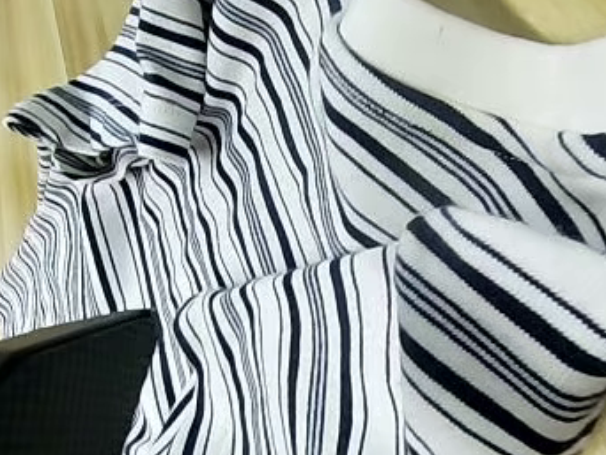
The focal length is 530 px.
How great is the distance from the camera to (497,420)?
84 mm

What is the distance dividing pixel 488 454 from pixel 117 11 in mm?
298

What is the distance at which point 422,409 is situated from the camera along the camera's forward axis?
0.307 feet

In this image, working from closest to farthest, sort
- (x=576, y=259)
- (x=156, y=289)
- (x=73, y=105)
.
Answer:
(x=576, y=259) < (x=156, y=289) < (x=73, y=105)

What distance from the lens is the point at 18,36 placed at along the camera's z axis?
0.46m

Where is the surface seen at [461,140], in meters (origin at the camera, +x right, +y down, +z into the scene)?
(0.032, -0.018, 0.109)

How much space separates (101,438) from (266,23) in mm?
133

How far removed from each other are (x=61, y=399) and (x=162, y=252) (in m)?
0.14

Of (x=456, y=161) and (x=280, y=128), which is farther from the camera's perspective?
(x=280, y=128)

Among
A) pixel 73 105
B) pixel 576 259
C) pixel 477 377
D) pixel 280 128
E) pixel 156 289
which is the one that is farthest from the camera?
pixel 73 105

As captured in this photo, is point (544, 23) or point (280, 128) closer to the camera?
point (544, 23)

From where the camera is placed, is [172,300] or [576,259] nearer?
[576,259]

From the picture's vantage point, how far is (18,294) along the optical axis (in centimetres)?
33.0

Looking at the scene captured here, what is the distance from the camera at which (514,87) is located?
9.0 cm

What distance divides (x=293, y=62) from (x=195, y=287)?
0.267 feet

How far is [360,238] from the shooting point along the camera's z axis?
0.13 m

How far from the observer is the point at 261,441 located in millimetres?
143

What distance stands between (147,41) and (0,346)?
16.0 centimetres

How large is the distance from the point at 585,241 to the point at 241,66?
141mm

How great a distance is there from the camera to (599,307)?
2.48 inches

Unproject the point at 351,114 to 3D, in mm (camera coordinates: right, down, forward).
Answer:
(12, -26, 127)

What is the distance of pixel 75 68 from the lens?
353 millimetres

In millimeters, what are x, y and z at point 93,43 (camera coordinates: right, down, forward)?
(-110, -98, 337)
